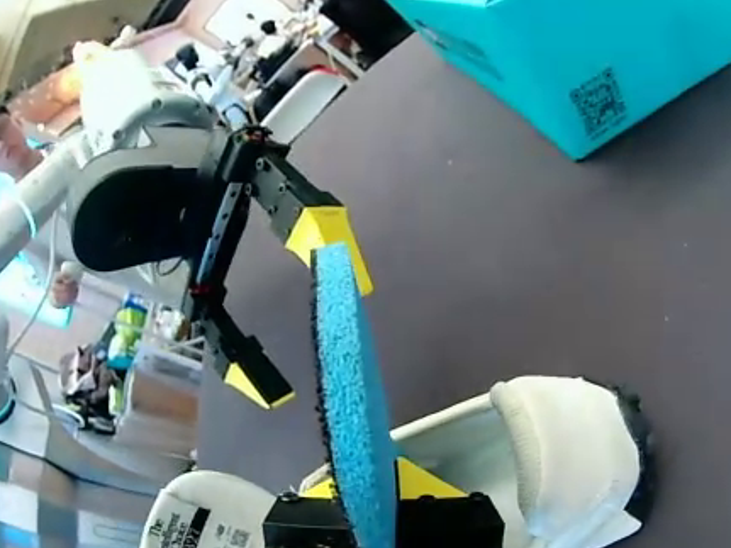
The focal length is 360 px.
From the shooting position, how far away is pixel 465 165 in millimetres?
323

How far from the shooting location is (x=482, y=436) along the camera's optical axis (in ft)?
0.441

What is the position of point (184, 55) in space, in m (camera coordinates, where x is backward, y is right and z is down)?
(-2.306, -1.513, -1.896)

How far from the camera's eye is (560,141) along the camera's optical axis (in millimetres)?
235

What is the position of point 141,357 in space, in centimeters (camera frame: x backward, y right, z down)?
(-176.7, -132.8, 43.4)

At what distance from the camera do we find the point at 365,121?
0.547m

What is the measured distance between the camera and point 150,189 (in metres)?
0.160

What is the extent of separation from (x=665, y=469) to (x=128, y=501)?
0.927m

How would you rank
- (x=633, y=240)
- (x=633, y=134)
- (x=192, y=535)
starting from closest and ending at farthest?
(x=192, y=535)
(x=633, y=240)
(x=633, y=134)

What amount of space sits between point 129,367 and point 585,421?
7.538 ft

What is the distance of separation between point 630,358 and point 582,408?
10.8 centimetres

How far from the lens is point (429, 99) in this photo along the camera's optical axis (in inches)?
17.08

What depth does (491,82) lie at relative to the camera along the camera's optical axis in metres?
0.306

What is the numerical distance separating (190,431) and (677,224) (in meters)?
2.304

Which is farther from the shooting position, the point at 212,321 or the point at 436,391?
the point at 436,391

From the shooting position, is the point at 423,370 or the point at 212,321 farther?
the point at 423,370

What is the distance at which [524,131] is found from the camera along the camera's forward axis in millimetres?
286

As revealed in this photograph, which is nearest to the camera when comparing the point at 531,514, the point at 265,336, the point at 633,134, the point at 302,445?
the point at 531,514

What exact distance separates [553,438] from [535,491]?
0.014 m

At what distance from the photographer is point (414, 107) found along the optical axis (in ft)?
1.488

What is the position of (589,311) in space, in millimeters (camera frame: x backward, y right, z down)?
(-183, 133, 18)

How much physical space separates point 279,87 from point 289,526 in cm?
135.5
